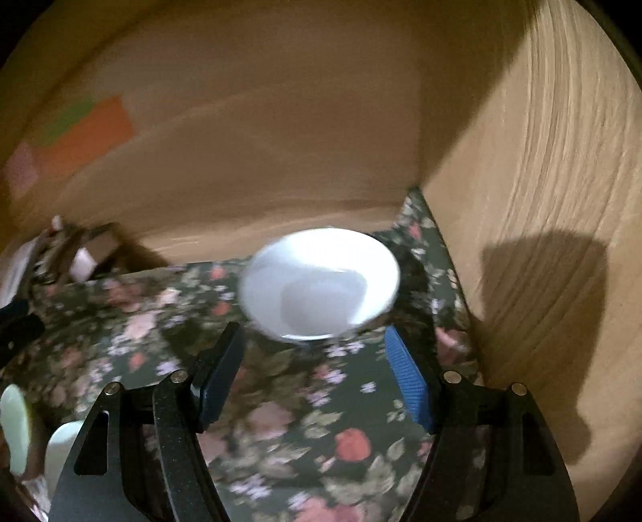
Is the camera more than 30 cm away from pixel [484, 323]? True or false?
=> False.
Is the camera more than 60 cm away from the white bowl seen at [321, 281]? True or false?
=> False.
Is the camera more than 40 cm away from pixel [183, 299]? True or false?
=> False.
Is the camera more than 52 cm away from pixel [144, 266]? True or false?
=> False.
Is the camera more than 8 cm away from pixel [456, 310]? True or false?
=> True.
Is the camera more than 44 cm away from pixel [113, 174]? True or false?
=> False.
